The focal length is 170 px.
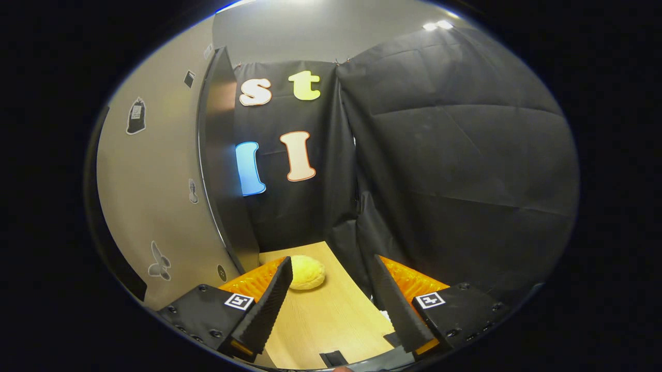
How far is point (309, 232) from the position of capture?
0.84 meters

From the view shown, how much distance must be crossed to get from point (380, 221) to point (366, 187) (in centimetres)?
23.5

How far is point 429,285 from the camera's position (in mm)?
80

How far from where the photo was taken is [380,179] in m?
0.88

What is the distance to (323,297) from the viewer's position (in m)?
0.38

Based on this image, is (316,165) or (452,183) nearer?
(452,183)

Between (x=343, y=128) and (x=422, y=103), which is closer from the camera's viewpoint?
(x=422, y=103)

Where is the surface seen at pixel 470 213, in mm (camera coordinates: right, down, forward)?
(595, 112, 515)

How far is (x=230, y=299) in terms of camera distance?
5.9 cm

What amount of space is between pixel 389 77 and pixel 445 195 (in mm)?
771

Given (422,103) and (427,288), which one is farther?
(422,103)

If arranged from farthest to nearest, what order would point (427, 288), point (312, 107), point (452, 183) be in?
point (312, 107)
point (452, 183)
point (427, 288)

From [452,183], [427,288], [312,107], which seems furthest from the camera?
[312,107]

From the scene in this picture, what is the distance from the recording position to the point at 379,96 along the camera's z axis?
784mm

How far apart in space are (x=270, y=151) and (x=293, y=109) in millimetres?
271

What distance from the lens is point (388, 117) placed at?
2.561ft

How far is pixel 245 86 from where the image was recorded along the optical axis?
59.3 cm

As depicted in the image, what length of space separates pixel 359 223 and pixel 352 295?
21.65 inches

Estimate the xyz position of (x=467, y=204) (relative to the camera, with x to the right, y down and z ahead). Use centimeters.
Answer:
(57.9, 7.0, 53.0)

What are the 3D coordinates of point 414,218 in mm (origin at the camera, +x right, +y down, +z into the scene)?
(439, 172, 794)

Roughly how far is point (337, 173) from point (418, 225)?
0.53 meters

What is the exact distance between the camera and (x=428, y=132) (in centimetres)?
62.0

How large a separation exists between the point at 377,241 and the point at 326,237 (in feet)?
0.96
